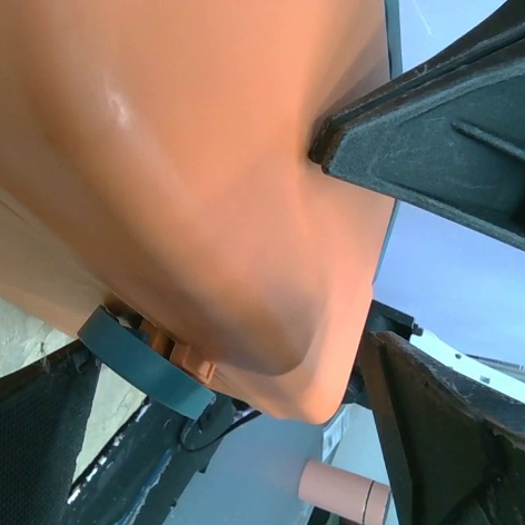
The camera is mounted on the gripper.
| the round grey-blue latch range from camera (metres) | 0.122 |
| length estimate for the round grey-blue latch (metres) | 0.041 |
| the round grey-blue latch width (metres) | 0.010 |
